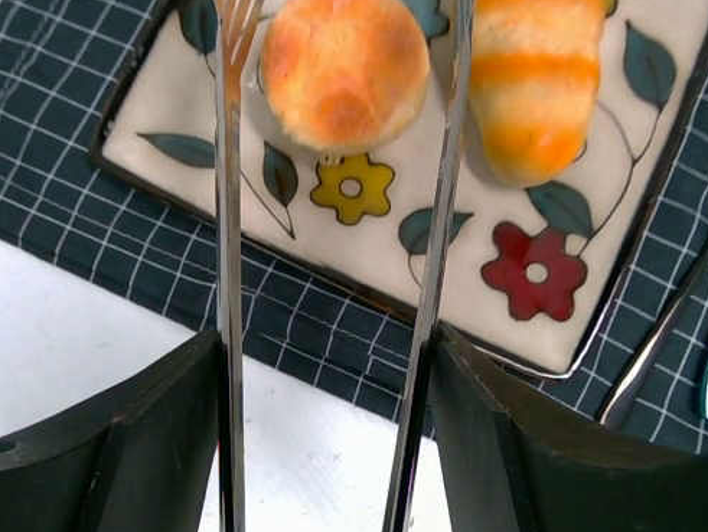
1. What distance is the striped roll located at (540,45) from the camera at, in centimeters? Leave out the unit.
20.6
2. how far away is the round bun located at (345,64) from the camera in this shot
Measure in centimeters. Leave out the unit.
20.1
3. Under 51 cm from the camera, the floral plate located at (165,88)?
Yes.
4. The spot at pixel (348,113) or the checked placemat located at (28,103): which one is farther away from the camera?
checked placemat located at (28,103)
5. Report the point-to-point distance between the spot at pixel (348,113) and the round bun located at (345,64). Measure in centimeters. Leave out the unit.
1.7
